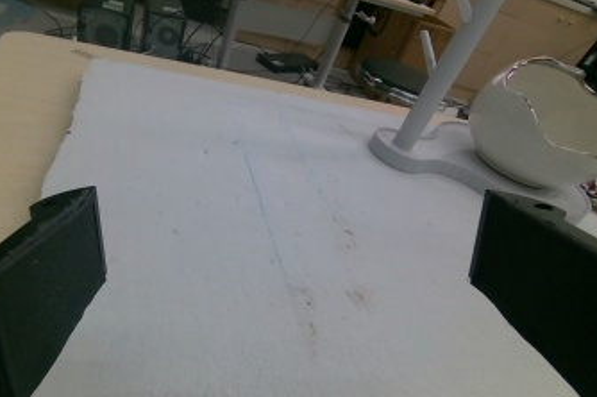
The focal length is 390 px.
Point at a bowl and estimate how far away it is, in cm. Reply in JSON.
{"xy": [565, 115], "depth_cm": 41.2}
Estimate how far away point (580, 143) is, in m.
0.40
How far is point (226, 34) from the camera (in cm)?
180.3
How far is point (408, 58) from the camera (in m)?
2.21
